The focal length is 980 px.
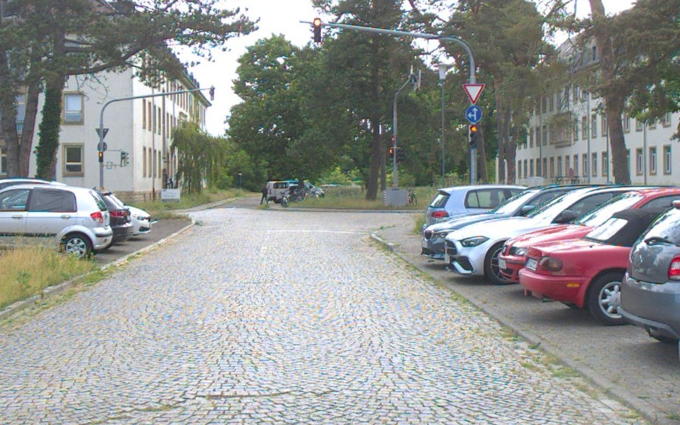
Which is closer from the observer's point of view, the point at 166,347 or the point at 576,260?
the point at 166,347

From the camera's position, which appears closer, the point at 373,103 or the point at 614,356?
the point at 614,356

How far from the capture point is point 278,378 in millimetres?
7902

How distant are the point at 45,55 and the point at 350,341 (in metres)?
29.2

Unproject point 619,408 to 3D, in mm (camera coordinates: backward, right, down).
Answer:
(-7230, 2047, 1368)

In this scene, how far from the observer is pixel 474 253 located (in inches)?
611

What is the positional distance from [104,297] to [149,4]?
92.8 ft

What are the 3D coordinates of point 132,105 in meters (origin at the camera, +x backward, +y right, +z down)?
(-68.07, -14.53, -7.18)

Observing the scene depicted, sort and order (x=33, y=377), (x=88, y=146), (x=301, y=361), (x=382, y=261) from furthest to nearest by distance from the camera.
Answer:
1. (x=88, y=146)
2. (x=382, y=261)
3. (x=301, y=361)
4. (x=33, y=377)

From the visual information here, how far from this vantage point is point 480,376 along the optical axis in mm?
8098

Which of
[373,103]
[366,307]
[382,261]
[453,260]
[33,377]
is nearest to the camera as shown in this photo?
[33,377]

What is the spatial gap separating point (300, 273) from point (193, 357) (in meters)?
8.12

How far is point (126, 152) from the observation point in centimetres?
5919

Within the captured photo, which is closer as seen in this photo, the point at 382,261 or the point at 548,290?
the point at 548,290

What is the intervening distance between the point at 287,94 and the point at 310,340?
217ft

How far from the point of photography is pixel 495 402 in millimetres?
7170

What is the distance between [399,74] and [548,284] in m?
53.3

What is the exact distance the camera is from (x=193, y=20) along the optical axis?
38735 millimetres

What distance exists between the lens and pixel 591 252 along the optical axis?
36.2ft

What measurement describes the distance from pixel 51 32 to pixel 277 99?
40.1 m

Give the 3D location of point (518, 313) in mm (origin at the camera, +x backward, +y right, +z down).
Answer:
(-12054, 2184, 1180)

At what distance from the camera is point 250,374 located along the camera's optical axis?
26.1ft

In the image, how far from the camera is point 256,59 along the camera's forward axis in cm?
7892
